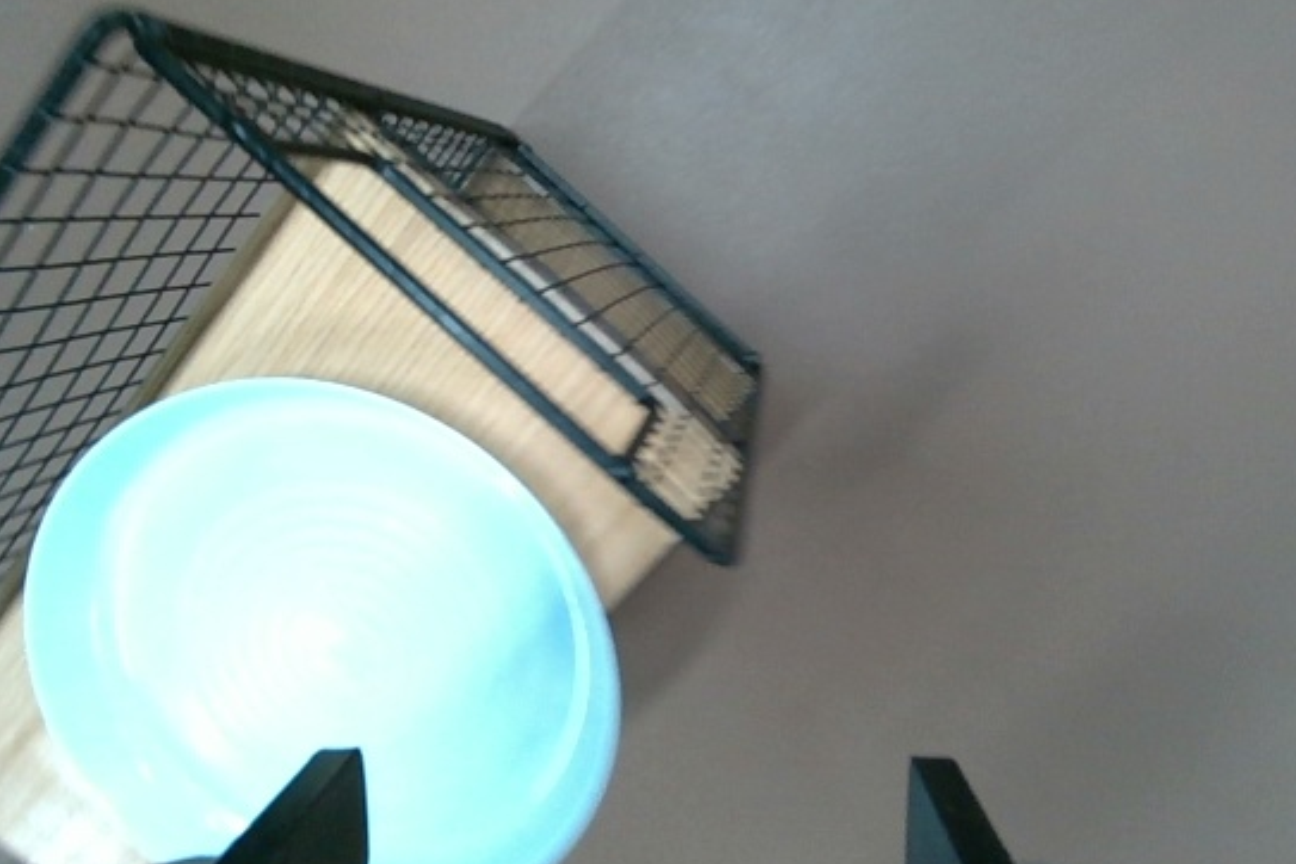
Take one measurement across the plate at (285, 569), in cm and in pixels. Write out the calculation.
Physical span ≈ 18.3 cm
Edge pixels: (38, 537), (613, 765)
Span in the image = √((613 - 38)² + (765 - 537)²) = 619 px
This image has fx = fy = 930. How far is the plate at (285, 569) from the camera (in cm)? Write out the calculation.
Distance from the camera = focal length × physical span / span in the image = 930 × 18.3 / 619 = 27.5 cm
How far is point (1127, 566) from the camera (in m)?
0.434
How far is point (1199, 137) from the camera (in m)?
0.388
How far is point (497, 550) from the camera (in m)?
0.276
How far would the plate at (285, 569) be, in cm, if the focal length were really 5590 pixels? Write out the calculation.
Distance from the camera = focal length × physical span / span in the image = 5590 × 18.3 / 619 = 165.3 cm
